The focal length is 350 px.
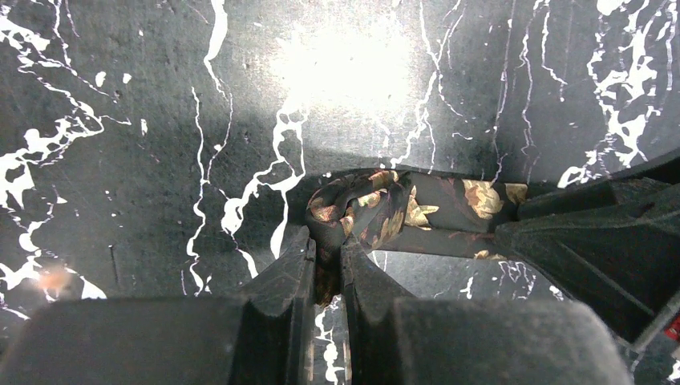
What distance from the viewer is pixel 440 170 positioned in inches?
8.23

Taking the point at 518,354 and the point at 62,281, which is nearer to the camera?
the point at 518,354

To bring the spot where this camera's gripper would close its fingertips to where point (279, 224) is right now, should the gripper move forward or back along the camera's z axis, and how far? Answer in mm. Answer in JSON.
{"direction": "forward", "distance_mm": 49}

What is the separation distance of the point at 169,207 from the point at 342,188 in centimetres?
9.7

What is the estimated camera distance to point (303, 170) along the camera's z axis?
194 mm

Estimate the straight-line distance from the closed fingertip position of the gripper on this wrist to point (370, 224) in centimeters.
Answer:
1.9

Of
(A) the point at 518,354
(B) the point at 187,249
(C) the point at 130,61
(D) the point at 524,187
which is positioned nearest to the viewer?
(A) the point at 518,354

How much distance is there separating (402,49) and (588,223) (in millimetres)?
125

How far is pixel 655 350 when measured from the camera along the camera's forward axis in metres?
0.280

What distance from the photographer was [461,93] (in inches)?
7.89

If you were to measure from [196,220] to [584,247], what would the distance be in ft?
0.636

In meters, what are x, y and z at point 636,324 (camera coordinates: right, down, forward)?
(0.131, 0.056, 0.149)

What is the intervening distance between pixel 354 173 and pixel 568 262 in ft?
0.383

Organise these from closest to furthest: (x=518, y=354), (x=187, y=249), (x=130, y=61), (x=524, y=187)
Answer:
(x=518, y=354), (x=130, y=61), (x=187, y=249), (x=524, y=187)

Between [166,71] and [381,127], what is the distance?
0.115 m

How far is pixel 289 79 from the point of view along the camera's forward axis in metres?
0.182

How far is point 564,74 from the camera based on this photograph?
21.0 centimetres

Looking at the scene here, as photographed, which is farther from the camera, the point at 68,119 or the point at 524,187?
the point at 524,187

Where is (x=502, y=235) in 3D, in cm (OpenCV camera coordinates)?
(9.6, 2.2, 19.6)

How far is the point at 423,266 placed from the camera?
22.3 cm

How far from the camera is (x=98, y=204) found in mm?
178

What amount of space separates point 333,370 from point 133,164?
174 millimetres

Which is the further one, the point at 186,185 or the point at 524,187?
the point at 524,187

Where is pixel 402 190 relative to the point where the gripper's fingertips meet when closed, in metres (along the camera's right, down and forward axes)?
(0.038, -0.021, 0.033)

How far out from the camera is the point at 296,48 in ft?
0.586

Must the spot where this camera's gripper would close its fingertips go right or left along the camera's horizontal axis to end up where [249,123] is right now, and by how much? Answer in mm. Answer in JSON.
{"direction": "left", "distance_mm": 42}

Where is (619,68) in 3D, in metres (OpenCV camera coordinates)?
(0.180, -0.080, 0.216)
